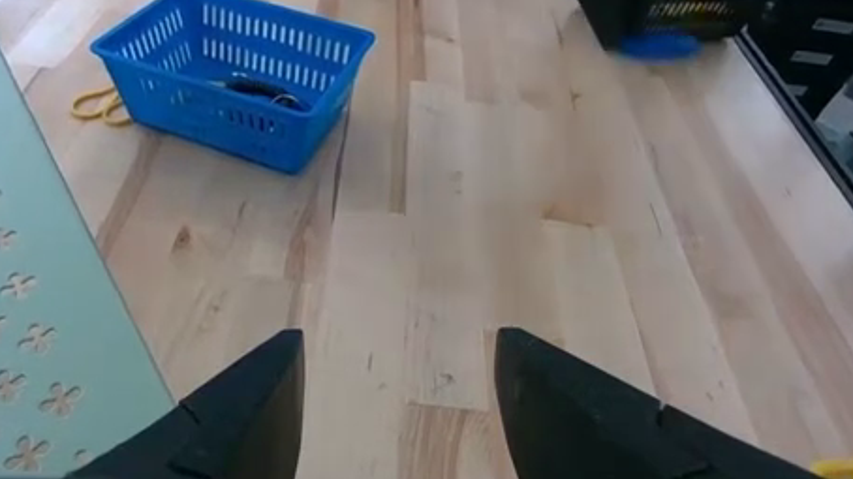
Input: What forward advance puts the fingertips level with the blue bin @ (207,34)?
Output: 37.6 cm
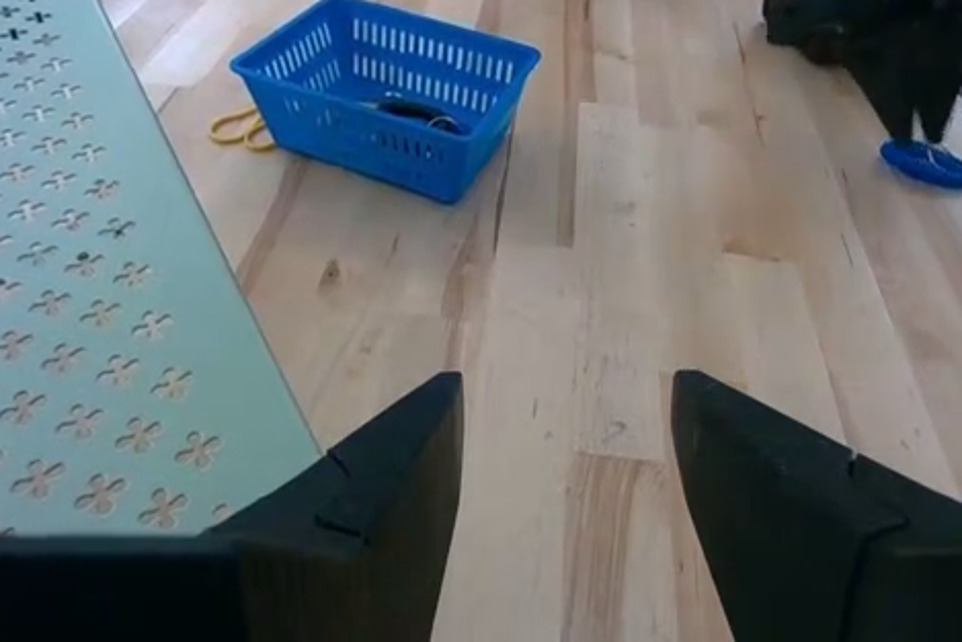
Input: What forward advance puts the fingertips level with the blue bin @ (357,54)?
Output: 37.8 cm
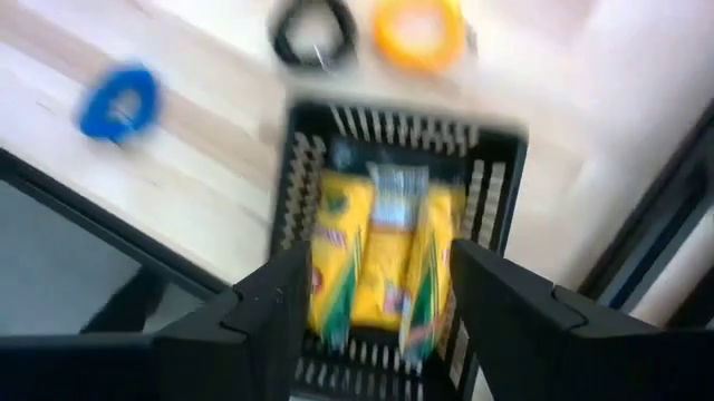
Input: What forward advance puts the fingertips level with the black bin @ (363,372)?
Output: 7.0 cm
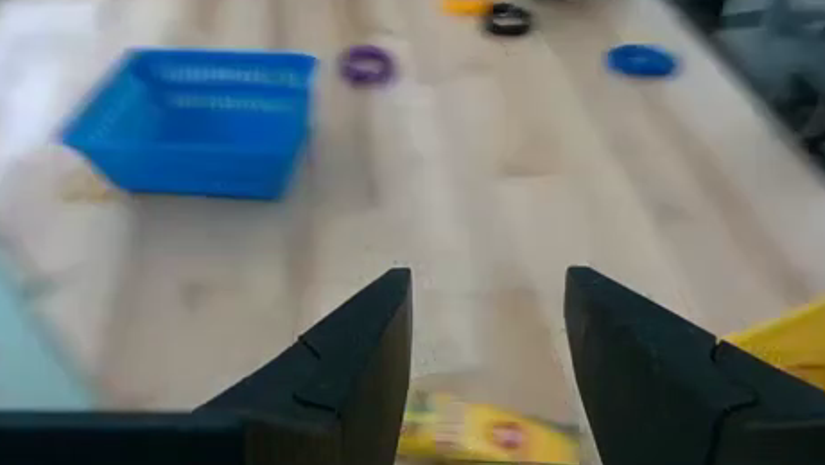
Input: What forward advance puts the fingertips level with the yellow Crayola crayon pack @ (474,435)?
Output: 12.2 cm
